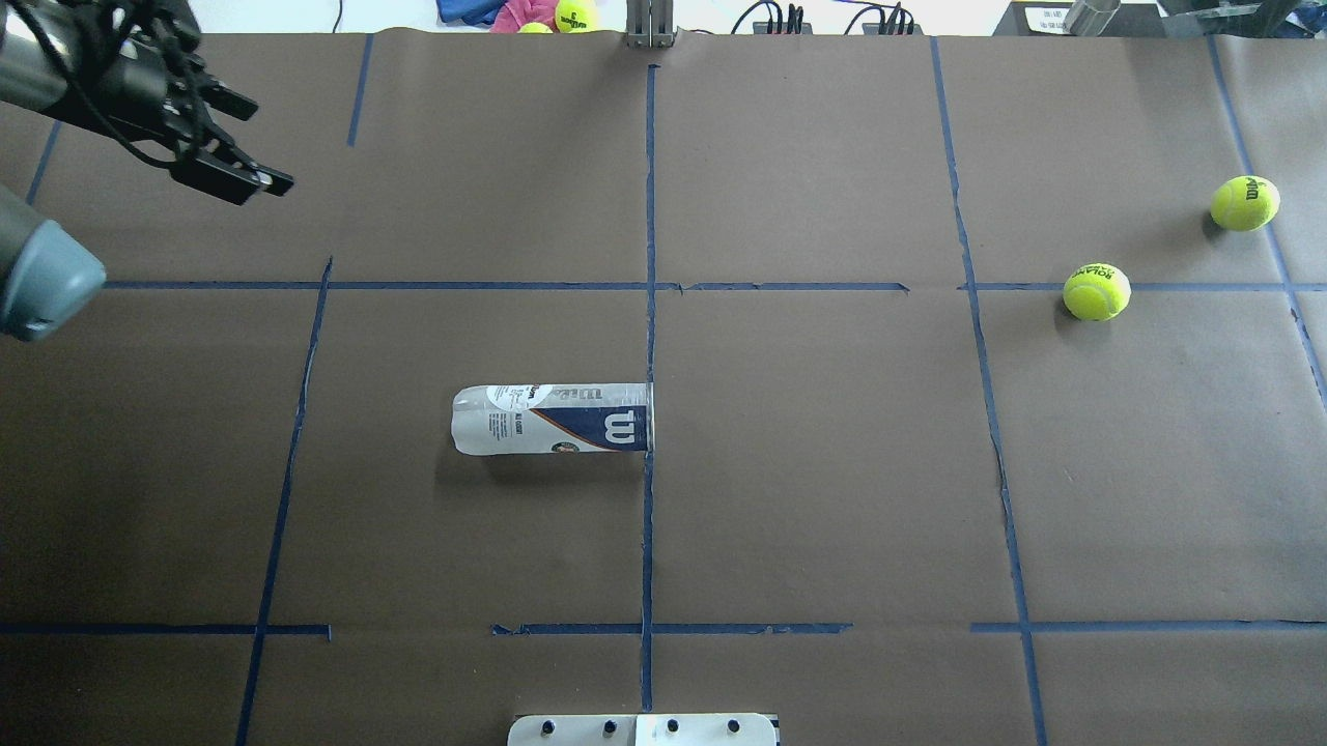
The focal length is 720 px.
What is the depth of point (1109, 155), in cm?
97.2
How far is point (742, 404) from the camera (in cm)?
84.6
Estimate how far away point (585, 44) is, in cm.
102.9
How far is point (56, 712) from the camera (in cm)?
71.5
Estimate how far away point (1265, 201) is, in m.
0.88
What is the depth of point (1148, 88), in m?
1.02
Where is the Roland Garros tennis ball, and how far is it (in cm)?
(1093, 291), 83.7 cm
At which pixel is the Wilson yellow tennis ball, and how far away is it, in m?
(1241, 202), 0.890 m
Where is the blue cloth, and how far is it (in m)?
(452, 12), 1.174 m
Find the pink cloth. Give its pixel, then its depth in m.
(515, 13), 1.160 m
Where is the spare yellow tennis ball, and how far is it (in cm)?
(571, 16), 111.8 cm
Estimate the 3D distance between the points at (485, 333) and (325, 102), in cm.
42.1
